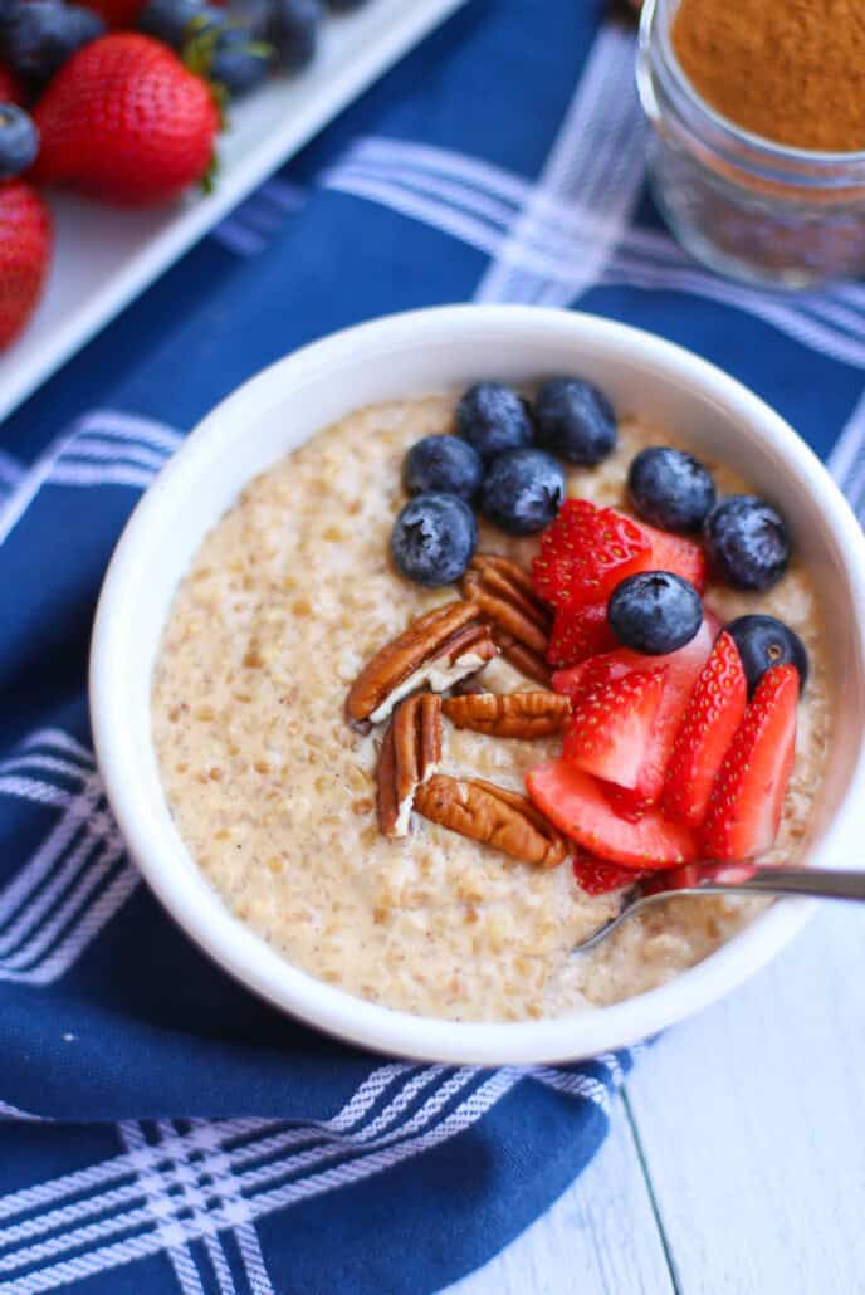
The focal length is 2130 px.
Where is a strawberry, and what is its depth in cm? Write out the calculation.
Pixel: (704, 733)
Edge pixels: (679, 821), (733, 640)
Apparent size = sqrt((733 - 679)^2 + (821 - 640)^2) = 189 px
Real size: about 3.1 cm
Depth = focal length * real size / apparent size = 2130 * 3.1 / 189 = 34.9 cm
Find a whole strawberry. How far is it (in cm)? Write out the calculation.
Pixel: (126, 123)
Edge pixels: (37, 123), (218, 122)
Apparent size = sqrt((218 - 37)^2 + (123 - 122)^2) = 181 px
Real size: about 3.7 cm
Depth = focal length * real size / apparent size = 2130 * 3.7 / 181 = 43.5 cm
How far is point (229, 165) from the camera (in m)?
0.46
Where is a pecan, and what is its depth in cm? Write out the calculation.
Pixel: (492, 819)
Edge pixels: (419, 787), (566, 851)
Apparent size = sqrt((566 - 419)^2 + (851 - 787)^2) = 160 px
Real size: about 2.7 cm
Depth = focal length * real size / apparent size = 2130 * 2.7 / 160 = 35.9 cm
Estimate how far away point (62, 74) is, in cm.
43.7
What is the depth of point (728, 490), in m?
0.38
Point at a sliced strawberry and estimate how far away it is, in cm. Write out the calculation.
Pixel: (754, 772)
Edge pixels: (729, 858), (786, 665)
Apparent size = sqrt((786 - 729)^2 + (858 - 665)^2) = 201 px
Real size: about 3.3 cm
Depth = focal length * real size / apparent size = 2130 * 3.3 / 201 = 35.0 cm
